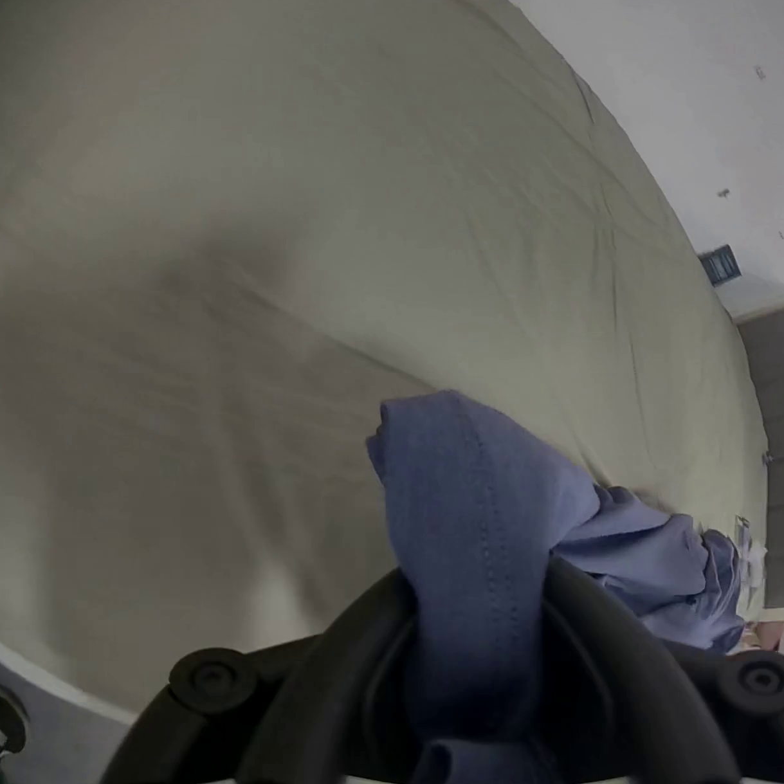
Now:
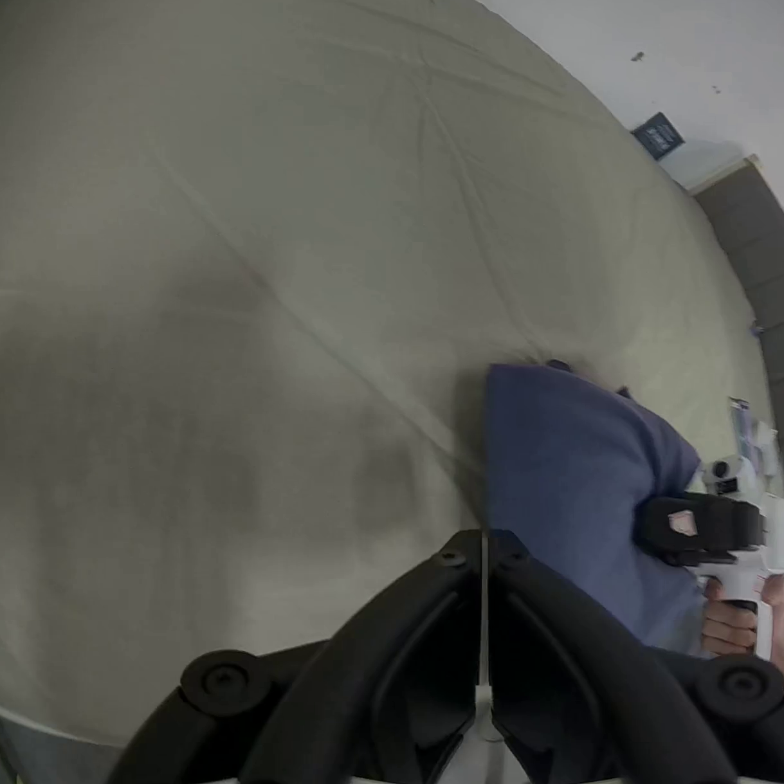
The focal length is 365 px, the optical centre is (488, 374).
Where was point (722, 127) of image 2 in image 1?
[776, 268]
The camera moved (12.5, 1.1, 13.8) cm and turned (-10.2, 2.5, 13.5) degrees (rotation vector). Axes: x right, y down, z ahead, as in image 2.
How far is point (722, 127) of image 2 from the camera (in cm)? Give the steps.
In image 1: (776, 268)
Lens distortion: too large to triangulate
Depth by eye ≈ 97.3 cm
